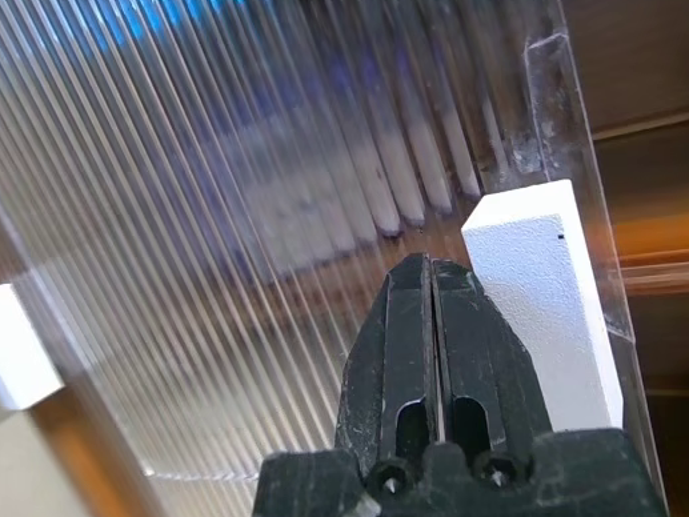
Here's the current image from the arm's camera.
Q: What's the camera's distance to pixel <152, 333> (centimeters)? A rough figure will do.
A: About 26 centimeters.
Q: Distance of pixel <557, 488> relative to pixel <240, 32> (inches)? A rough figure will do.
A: About 6 inches.
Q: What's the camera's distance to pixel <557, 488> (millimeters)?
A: About 56 millimeters.
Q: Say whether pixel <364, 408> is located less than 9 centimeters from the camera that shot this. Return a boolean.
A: True
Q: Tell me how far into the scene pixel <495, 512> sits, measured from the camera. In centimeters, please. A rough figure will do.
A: About 6 centimeters.
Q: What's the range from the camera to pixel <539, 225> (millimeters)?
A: About 96 millimeters.
